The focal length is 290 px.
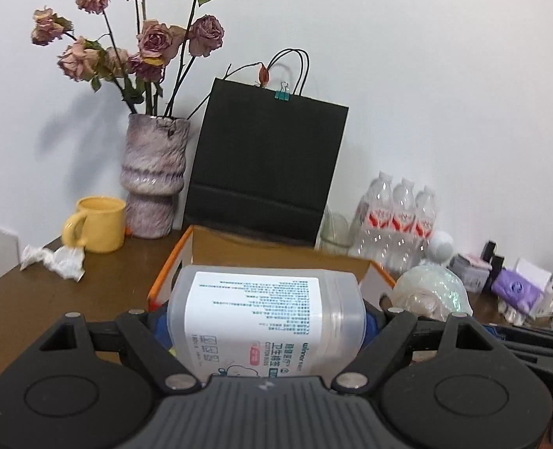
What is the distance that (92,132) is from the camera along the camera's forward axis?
0.581 meters

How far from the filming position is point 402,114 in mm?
603

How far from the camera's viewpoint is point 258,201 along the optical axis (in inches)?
21.02

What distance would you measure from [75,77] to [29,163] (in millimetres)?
448

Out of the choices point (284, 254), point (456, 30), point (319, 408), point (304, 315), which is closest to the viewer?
point (319, 408)

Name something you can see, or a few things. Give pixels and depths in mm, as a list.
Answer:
- vase [153,173]: 498 mm
- crumpled white tissue [55,261]: 348 mm
- mug [100,228]: 431 mm
- carrier [265,165]: 519 mm
- table [53,299]: 296 mm

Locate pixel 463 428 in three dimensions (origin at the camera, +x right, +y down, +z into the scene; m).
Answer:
(0.037, 0.039, 0.038)

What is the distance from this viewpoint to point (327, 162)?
1.680 feet

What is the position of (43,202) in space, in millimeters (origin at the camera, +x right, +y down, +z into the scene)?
(-640, -60, 619)

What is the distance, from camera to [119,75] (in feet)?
1.456

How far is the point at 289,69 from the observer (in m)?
0.567

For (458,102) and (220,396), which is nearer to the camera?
(220,396)

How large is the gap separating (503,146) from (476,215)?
22.1 centimetres

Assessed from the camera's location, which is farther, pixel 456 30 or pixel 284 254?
pixel 456 30

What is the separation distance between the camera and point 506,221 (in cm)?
69.8

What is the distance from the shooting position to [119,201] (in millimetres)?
490

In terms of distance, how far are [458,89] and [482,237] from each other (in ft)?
1.394

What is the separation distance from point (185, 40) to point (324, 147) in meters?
0.304
